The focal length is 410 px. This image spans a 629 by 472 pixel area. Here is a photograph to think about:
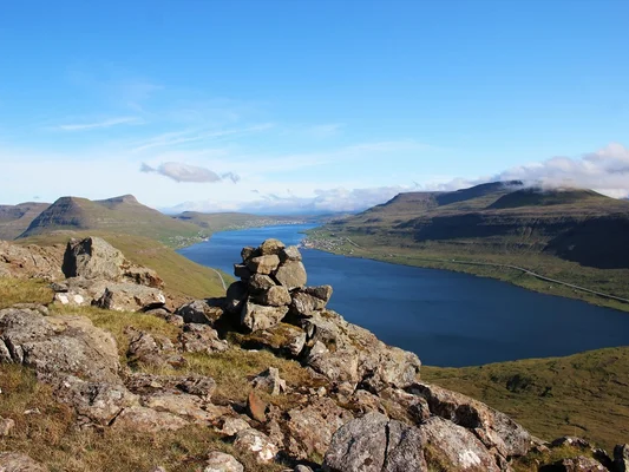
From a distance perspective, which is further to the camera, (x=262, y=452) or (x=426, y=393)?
(x=426, y=393)

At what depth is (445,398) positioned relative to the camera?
23513 mm

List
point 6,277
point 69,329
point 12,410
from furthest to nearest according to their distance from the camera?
point 6,277 → point 69,329 → point 12,410

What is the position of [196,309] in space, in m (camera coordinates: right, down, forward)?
(-9.64, 6.06, 32.87)

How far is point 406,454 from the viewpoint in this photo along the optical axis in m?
12.6

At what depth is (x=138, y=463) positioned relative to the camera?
11.0 metres

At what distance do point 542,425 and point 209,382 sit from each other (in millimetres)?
84126

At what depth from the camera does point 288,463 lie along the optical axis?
13.3 meters

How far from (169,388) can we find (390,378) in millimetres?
17976

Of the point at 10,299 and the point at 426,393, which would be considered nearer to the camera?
the point at 426,393

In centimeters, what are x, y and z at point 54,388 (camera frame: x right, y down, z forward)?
(-920, 543, 1411)

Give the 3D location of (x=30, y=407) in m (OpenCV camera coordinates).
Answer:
(-9.21, 5.57, 12.87)

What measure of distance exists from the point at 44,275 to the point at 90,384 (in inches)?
1264

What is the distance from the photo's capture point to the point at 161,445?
12.2m

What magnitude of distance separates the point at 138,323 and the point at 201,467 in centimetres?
1804

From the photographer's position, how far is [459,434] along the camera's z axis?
15.5 m

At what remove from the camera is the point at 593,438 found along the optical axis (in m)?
74.3

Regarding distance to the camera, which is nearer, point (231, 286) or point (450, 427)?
point (450, 427)

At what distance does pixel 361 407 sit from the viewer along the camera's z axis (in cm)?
2060

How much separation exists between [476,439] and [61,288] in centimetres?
3139

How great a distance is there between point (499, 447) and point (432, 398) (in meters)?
5.32

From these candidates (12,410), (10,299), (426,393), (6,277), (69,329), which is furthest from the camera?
(6,277)

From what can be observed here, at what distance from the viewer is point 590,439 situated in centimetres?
7344
